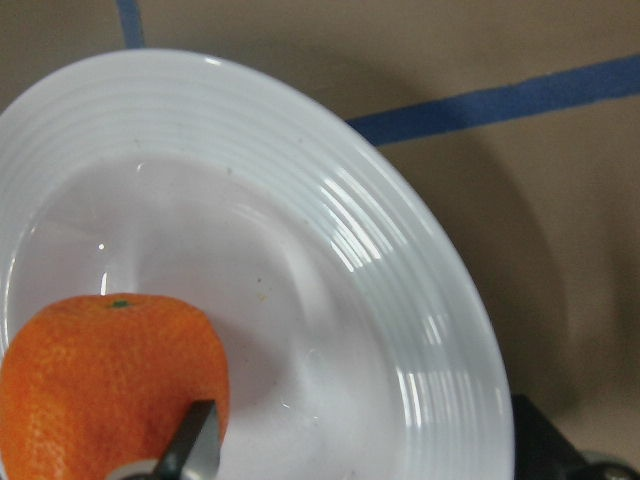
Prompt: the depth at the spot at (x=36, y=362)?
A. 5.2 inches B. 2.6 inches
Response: A

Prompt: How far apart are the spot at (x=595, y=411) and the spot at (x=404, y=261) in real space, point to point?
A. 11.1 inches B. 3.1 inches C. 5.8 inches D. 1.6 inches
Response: B

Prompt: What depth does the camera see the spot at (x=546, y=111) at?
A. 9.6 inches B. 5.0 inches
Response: B

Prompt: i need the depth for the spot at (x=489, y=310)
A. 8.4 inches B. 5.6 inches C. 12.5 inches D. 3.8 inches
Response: B

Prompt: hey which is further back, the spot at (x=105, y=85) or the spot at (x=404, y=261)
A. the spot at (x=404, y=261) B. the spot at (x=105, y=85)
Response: B

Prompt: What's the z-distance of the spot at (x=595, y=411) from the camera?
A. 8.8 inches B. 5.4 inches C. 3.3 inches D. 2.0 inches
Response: B

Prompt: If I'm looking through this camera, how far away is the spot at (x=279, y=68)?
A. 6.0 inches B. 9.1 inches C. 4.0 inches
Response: A

